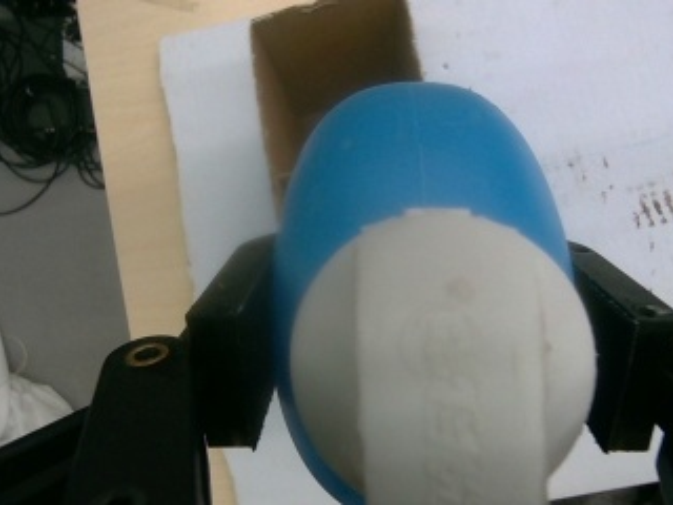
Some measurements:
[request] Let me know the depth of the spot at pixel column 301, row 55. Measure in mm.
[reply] 339 mm
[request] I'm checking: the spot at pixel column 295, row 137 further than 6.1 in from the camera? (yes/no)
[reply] yes
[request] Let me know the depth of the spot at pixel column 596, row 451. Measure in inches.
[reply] 15.4 in
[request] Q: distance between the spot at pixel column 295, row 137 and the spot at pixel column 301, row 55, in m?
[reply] 0.063 m
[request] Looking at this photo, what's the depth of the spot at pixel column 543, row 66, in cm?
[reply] 41.8 cm
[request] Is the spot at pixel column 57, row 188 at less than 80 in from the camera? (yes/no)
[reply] yes
